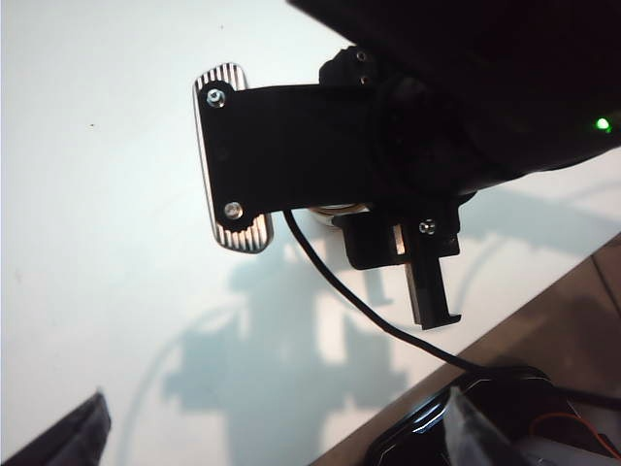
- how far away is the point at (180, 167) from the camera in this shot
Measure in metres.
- Approximately 0.428 metres.
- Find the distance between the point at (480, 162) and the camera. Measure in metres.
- Depth: 0.154 metres.
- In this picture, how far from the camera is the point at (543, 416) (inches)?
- That's 36.2 inches.
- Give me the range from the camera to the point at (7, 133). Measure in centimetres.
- It's roughly 44.0 centimetres from the lens.
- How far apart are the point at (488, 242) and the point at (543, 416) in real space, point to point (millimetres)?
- I'd say 705 millimetres.
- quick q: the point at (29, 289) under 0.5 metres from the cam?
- Yes.
